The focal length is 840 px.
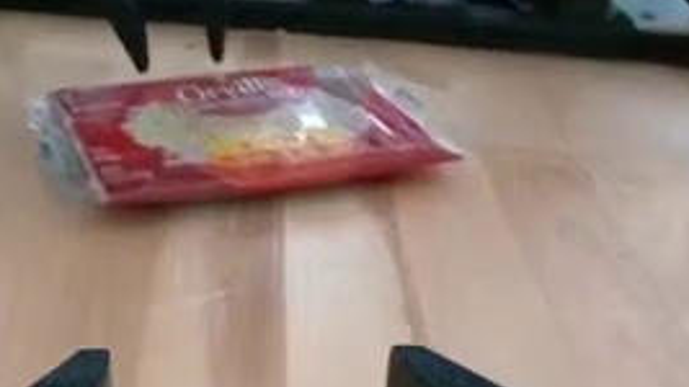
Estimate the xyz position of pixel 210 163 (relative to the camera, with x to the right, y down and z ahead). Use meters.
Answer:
(-0.054, -0.012, 0.330)

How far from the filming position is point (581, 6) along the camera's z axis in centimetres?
53.5

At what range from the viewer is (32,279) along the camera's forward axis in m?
0.273

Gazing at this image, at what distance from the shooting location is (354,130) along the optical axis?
0.375m

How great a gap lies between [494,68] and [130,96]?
22.3cm

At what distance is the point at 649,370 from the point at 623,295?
4.1cm

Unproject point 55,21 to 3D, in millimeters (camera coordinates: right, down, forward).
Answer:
(-172, -103, 481)

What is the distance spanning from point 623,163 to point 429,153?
101 millimetres

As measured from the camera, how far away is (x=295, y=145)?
0.354 meters

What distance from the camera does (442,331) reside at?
0.945 feet

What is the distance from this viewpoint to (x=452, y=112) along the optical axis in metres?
0.442

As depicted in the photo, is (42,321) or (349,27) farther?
(349,27)

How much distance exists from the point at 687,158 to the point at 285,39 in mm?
217

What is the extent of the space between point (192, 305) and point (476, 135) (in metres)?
0.197

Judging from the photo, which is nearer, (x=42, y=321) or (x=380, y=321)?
(x=42, y=321)

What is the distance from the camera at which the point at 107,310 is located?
0.875 ft

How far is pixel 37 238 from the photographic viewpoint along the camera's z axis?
0.965 feet

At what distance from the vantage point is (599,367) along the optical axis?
11.29 inches

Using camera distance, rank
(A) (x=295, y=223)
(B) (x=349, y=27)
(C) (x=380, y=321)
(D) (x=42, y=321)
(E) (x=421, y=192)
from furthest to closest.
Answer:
(B) (x=349, y=27)
(E) (x=421, y=192)
(A) (x=295, y=223)
(C) (x=380, y=321)
(D) (x=42, y=321)

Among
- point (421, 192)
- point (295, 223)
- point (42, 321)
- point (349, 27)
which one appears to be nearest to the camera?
point (42, 321)

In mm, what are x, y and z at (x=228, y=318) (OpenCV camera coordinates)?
(-39, 42, 274)

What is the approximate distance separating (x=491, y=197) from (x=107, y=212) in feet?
0.534
